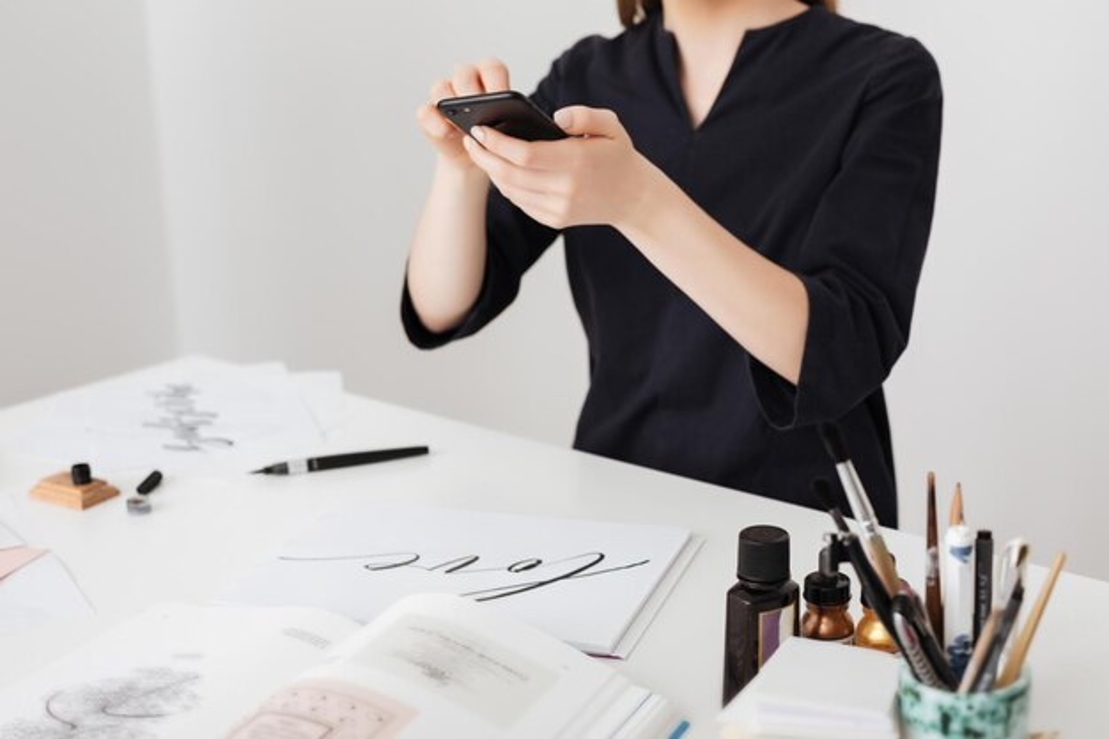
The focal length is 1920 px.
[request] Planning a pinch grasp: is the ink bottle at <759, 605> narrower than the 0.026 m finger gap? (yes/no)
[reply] no
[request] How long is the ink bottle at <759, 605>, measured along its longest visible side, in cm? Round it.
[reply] about 11 cm
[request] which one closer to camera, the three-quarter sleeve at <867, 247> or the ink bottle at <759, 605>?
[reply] the ink bottle
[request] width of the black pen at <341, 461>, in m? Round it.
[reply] about 0.01 m
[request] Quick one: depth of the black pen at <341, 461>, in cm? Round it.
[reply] about 161 cm
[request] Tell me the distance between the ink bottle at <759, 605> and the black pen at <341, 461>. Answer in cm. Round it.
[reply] about 53 cm
